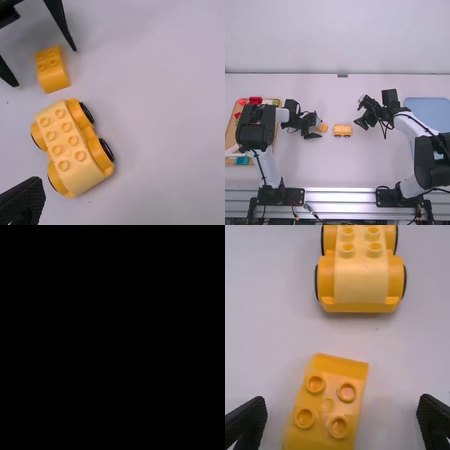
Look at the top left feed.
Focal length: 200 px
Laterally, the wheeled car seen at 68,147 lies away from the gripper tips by 2.5 inches left.
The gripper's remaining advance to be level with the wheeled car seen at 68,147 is 3.2 inches.
